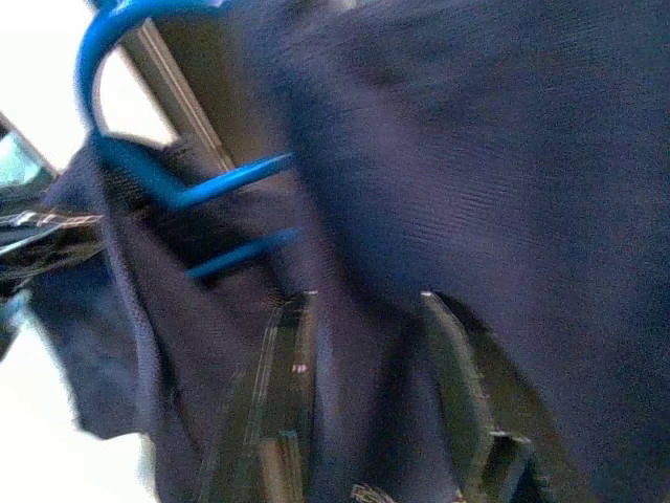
How far is it from the spot at (543, 15) over to the spot at (464, 386)? Use cm.
Roughly 7.2 cm.

Judging from the image, how far is the spot at (369, 26) from the spot at (466, 315)? Use cm.
Roughly 6.1 cm.

How far away from the viewer does the spot at (466, 315) sit? Use cm.
Roughly 8.9 cm.

need distance the spot at (296, 372) to the spot at (250, 395)
Use cm.
Roughly 0.9 cm.

